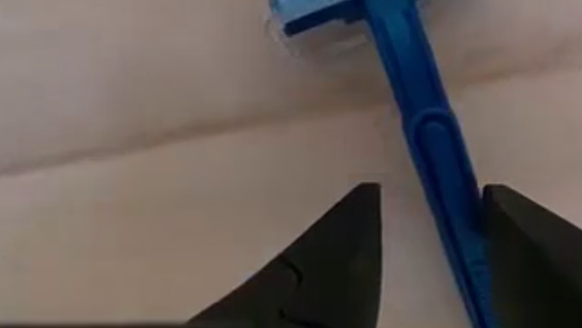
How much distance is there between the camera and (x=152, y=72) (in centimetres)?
12.5

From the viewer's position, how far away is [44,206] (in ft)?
0.447

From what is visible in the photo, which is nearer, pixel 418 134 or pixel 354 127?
pixel 418 134

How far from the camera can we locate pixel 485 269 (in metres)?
0.110

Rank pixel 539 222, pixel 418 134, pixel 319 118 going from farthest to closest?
pixel 319 118 > pixel 418 134 > pixel 539 222

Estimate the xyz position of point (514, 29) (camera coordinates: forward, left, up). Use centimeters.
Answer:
(11.7, -4.8, 2.9)

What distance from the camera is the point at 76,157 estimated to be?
132 mm

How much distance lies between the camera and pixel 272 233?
0.136 m

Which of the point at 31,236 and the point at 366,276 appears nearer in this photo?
the point at 366,276

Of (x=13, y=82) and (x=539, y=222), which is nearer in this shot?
(x=539, y=222)

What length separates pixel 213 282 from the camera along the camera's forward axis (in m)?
0.140

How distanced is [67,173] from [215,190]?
0.102 feet

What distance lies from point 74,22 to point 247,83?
0.036 metres

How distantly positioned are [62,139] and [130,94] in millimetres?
18

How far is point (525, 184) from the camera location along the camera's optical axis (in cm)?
12.8

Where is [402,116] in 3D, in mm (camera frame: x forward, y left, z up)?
(107, -21, 9)

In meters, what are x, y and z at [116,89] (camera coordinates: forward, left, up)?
(0.127, 0.036, 0.016)

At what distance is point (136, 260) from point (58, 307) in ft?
0.070

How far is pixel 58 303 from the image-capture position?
144 mm

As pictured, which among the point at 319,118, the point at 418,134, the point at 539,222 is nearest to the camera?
the point at 539,222

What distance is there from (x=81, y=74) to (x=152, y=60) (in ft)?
0.048

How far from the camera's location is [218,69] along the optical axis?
0.124 meters

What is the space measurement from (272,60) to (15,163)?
5.9cm
